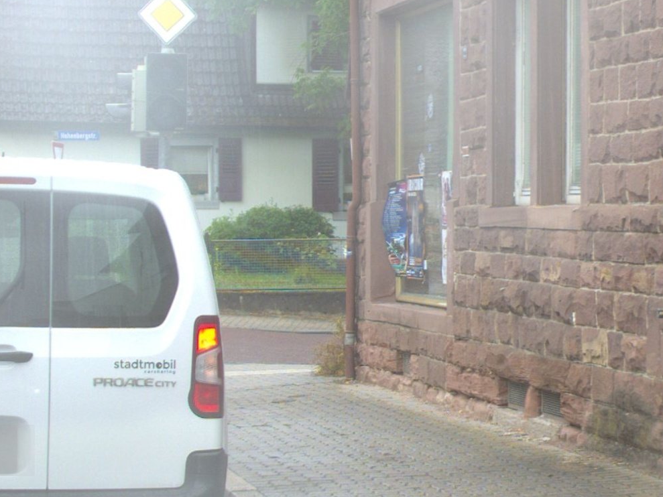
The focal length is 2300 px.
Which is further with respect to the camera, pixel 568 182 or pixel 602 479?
pixel 568 182

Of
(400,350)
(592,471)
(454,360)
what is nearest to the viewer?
(592,471)

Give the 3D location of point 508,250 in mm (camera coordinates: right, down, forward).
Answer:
(1196, 12, 15500)

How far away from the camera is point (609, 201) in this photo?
44.1ft

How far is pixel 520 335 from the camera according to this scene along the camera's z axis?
15.3 metres

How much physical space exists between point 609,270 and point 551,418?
1565 mm

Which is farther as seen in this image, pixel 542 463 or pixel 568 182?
pixel 568 182

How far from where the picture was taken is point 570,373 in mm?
14149

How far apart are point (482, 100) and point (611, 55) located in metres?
3.09

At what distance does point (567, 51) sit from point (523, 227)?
1.31 metres

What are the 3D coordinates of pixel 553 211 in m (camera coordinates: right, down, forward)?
(1.41, -0.24, 14.55)

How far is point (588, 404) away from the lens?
1381cm

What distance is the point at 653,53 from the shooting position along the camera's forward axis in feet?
41.5

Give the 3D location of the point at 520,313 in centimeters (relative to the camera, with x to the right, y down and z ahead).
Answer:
(126, 43, 1526)

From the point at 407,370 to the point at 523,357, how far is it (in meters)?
3.75

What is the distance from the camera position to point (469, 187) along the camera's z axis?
17430 millimetres

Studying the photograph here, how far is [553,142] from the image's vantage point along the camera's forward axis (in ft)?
48.0

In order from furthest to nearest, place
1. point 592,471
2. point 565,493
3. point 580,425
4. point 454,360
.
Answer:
point 454,360 → point 580,425 → point 592,471 → point 565,493

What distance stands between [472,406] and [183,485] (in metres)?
7.76

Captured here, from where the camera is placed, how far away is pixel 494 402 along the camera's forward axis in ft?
52.5

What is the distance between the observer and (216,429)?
9.08 m

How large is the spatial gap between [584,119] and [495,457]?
2.31m

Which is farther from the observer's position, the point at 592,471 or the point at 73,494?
the point at 592,471
